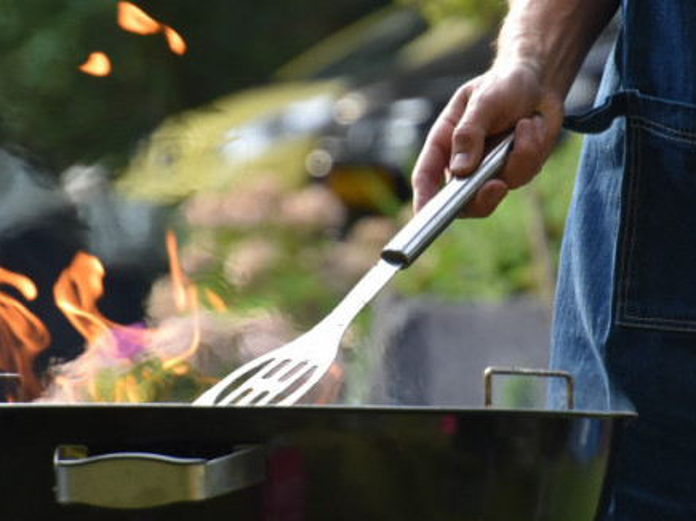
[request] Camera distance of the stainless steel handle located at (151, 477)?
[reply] I'd estimate 128.9 centimeters.
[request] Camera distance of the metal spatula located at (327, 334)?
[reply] I'd estimate 151.6 centimeters.
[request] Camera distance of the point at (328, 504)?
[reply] I'd estimate 132.9 centimeters.
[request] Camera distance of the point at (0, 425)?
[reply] I'd estimate 132.4 centimeters.
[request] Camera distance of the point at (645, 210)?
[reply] I'd estimate 167.2 centimeters.
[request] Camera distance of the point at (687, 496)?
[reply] I'd estimate 166.9 centimeters.
